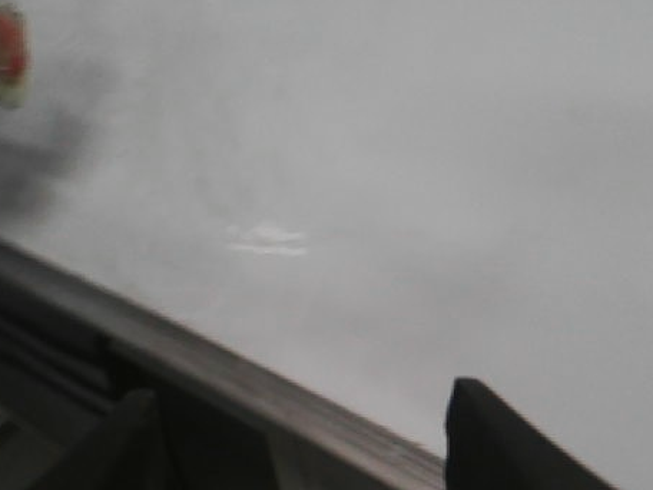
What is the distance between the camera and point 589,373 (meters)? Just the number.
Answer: 0.246
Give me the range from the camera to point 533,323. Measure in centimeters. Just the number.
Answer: 25.5
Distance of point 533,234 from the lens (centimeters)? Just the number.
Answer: 25.3
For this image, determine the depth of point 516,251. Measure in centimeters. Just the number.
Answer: 25.6
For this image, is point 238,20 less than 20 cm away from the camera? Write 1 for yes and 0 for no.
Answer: 0
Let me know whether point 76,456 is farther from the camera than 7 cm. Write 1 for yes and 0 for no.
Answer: 1
